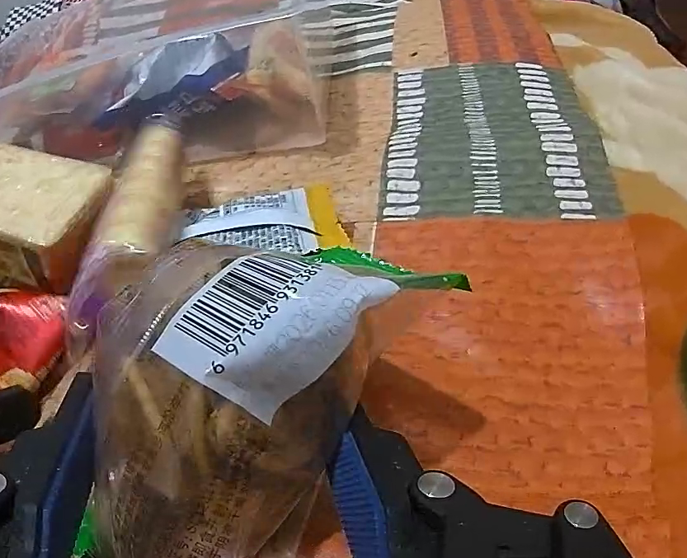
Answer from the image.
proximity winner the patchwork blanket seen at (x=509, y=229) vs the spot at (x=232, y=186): patchwork blanket seen at (x=509, y=229)
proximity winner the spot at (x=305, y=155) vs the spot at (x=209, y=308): spot at (x=209, y=308)
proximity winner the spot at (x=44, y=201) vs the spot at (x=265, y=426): spot at (x=265, y=426)
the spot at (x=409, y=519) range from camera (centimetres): 7
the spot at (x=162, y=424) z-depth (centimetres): 8
